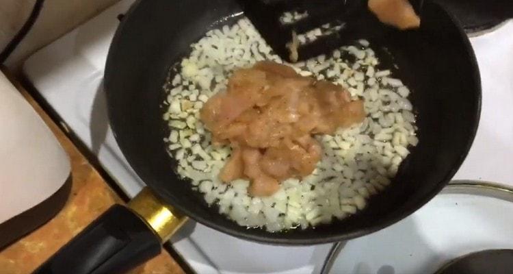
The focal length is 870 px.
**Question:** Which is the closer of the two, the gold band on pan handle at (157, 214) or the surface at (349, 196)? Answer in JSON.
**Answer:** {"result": "gold band on pan handle at (157, 214)"}

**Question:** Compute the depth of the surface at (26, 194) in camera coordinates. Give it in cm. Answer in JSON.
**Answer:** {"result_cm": 56.1}

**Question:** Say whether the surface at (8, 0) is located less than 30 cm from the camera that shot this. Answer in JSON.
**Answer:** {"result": false}

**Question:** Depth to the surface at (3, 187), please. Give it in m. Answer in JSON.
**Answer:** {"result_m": 0.545}

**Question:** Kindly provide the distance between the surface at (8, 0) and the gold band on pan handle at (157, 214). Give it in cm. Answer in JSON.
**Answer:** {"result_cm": 20.1}

